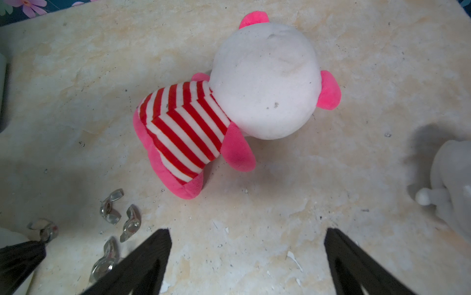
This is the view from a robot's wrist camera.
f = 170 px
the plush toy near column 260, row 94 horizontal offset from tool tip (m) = right by 0.015
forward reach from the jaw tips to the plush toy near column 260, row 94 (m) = 0.075
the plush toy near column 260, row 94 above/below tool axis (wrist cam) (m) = up by 0.061
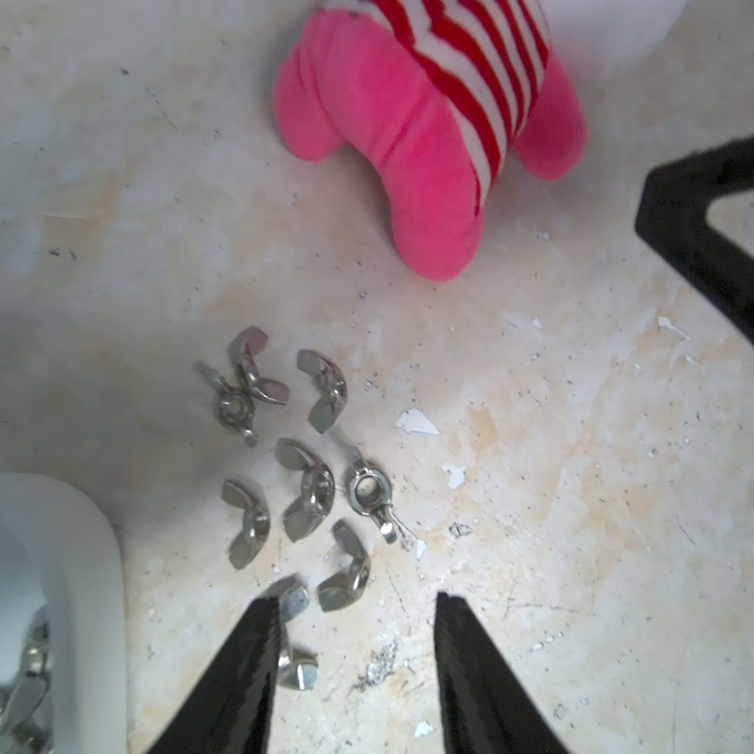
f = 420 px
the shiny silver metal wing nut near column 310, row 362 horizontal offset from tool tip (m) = left by 0.026
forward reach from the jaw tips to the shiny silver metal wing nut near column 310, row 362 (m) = 0.110
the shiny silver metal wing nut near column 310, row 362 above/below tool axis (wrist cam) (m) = up by 0.008
